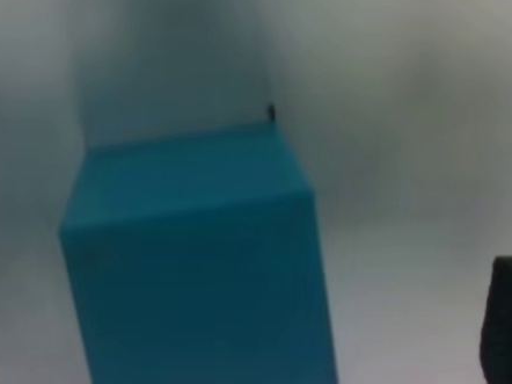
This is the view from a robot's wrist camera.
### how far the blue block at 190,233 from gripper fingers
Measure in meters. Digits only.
0.018

